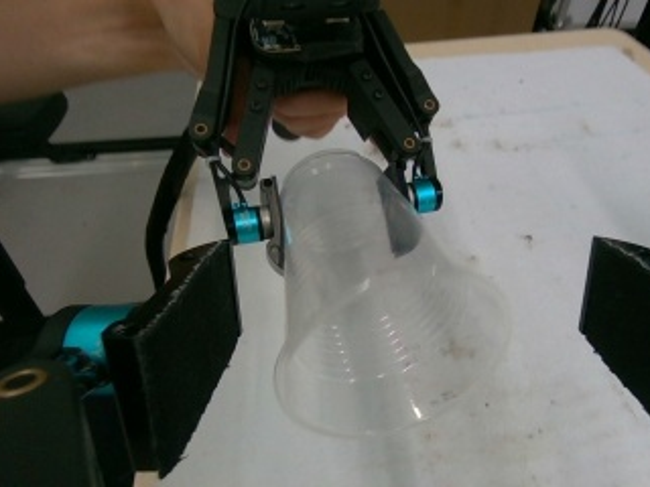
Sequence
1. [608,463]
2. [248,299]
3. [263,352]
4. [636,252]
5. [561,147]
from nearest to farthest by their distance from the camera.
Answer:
[636,252], [608,463], [263,352], [248,299], [561,147]

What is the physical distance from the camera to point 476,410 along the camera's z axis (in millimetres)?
241

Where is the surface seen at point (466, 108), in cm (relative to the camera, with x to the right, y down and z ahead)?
(14.8, -14.2, 45.1)

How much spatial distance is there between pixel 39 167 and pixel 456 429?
65.26 inches

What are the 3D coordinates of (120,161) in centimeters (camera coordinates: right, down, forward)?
(-66.6, -27.0, 150.8)

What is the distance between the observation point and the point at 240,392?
0.262 m

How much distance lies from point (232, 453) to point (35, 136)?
34.8 centimetres

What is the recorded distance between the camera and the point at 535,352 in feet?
0.857

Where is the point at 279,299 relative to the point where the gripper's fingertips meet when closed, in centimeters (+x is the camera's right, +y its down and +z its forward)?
(-4.9, 3.2, 19.4)

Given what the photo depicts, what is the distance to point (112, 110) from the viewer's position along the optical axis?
1707mm

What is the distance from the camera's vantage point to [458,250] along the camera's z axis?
321 millimetres

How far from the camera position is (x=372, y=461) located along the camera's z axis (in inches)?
9.03

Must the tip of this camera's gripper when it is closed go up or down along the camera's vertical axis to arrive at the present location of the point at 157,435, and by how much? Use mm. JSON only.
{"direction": "down", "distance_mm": 21}

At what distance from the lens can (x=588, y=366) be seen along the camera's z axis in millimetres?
252

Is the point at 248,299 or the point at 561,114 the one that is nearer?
the point at 248,299

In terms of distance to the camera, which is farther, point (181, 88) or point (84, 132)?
point (181, 88)

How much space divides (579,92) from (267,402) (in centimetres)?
45.4

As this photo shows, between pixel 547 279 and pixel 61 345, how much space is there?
11.77 inches

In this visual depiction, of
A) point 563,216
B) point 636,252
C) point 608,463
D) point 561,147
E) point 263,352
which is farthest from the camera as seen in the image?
point 561,147

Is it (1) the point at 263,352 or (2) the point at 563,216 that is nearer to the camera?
(1) the point at 263,352

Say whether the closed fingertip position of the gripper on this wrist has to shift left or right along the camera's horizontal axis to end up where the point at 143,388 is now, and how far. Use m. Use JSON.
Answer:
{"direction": "left", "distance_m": 0.044}

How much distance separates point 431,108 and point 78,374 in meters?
0.173

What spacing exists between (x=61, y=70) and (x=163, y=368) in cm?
31.1

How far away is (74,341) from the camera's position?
0.074 m

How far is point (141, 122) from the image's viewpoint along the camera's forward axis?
5.380ft

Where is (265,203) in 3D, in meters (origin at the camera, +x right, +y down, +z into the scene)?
(-0.024, -0.016, 0.182)

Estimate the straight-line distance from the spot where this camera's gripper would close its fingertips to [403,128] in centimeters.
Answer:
9.8
